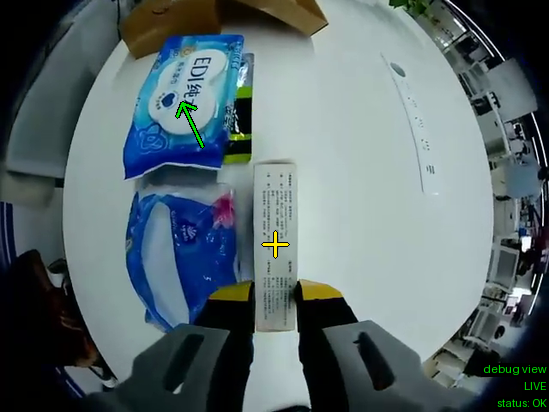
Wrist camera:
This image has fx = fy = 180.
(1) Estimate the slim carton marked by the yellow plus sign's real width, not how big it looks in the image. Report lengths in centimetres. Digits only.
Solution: 2.6
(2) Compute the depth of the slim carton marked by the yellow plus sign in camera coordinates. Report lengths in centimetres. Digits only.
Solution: 10.9
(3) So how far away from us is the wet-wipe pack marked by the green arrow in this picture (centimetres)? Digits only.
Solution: 13.1
